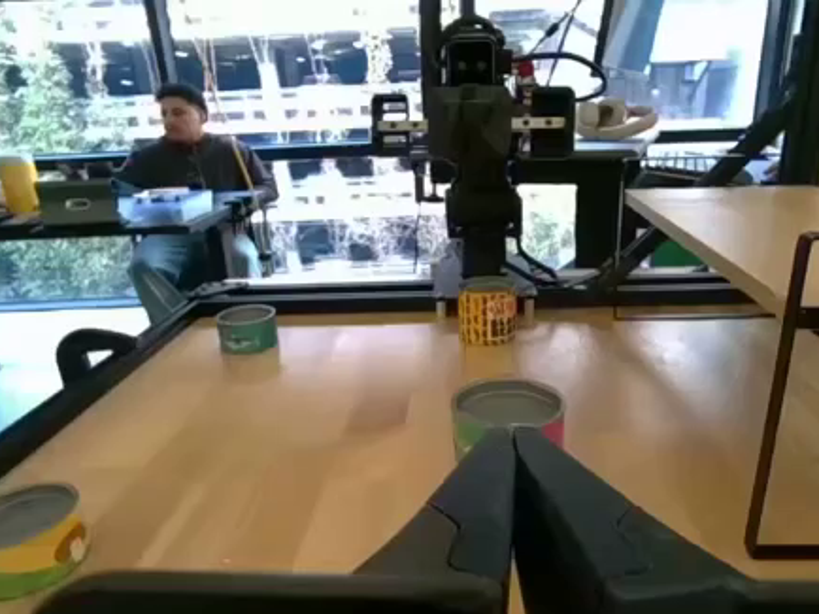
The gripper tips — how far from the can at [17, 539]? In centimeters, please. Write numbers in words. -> Thirty-four centimetres.
